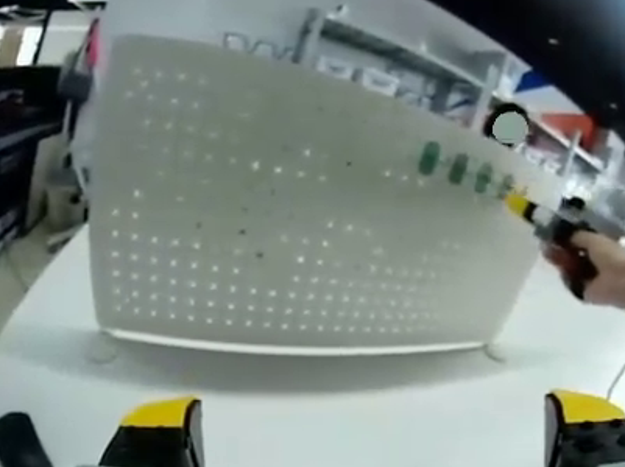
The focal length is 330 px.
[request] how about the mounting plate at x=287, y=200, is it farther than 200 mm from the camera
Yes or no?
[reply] Yes
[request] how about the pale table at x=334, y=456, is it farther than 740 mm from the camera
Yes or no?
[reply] No
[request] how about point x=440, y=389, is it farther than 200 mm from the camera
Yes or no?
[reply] Yes
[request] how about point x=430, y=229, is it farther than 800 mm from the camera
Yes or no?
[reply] No
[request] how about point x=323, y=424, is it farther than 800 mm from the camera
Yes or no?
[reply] No
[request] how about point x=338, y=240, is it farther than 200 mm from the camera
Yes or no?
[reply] Yes
